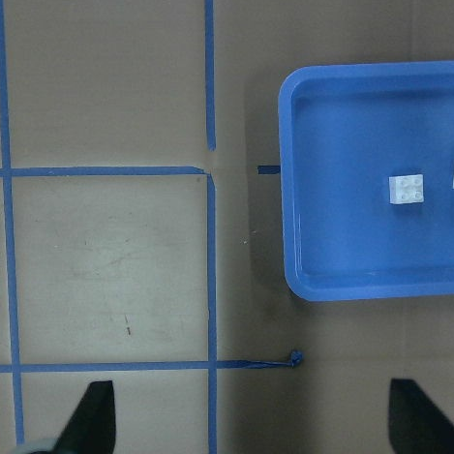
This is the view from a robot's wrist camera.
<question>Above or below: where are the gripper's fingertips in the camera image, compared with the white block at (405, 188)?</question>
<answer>below</answer>
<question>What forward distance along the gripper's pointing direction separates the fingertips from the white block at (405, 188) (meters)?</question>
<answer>around 0.365 meters</answer>
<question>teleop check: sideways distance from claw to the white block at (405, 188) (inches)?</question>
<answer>right: 8.0 inches</answer>
